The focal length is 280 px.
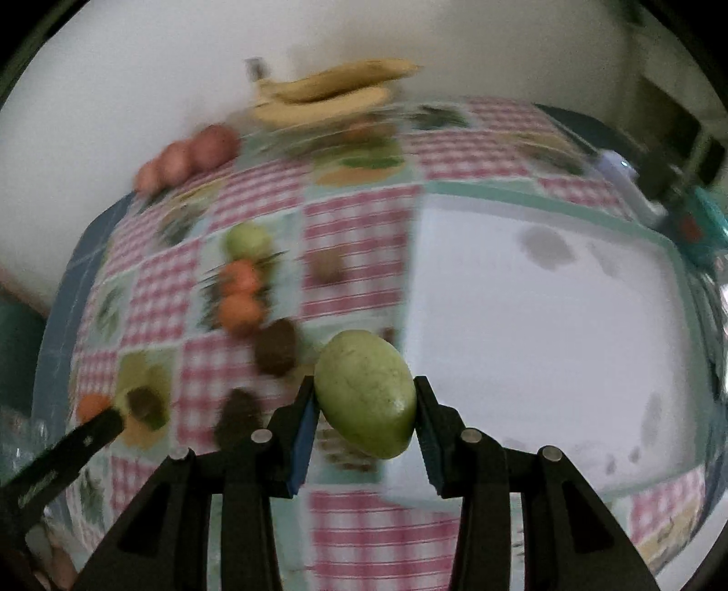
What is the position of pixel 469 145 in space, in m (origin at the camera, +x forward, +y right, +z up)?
(0.273, 0.128, 0.200)

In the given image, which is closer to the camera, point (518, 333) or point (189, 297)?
point (518, 333)

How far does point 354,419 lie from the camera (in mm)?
93

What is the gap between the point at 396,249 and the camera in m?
0.226

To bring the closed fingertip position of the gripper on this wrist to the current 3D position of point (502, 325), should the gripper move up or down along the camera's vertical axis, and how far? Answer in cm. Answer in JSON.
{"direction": "up", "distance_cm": 2.7}

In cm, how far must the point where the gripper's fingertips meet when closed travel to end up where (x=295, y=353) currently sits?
7.0

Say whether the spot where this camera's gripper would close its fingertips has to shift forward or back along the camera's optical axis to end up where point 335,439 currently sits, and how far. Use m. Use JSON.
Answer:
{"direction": "forward", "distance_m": 0.041}

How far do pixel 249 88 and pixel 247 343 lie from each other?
0.420 meters

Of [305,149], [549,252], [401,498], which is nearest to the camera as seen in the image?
[401,498]

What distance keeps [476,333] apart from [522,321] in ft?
0.125

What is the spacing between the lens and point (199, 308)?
237 millimetres

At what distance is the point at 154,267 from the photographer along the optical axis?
0.916 ft

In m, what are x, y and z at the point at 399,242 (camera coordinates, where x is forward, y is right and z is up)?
(0.228, 0.031, 0.058)

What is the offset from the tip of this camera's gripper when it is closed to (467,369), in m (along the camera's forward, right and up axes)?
(0.043, 0.068, -0.001)

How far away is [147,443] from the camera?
7.23 inches

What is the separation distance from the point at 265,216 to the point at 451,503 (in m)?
0.298

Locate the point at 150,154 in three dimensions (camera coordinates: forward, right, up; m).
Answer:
(0.377, -0.432, 0.322)

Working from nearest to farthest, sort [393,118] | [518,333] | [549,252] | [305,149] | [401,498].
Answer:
[401,498], [518,333], [549,252], [393,118], [305,149]

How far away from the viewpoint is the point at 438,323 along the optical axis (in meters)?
0.189

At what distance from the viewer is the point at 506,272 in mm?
196

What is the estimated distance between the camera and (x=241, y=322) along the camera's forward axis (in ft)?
0.631

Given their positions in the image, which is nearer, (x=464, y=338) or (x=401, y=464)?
(x=401, y=464)

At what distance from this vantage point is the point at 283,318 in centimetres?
19.6

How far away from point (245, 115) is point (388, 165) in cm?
31.1

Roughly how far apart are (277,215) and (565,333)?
11.03 inches

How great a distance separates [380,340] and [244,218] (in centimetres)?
24.1
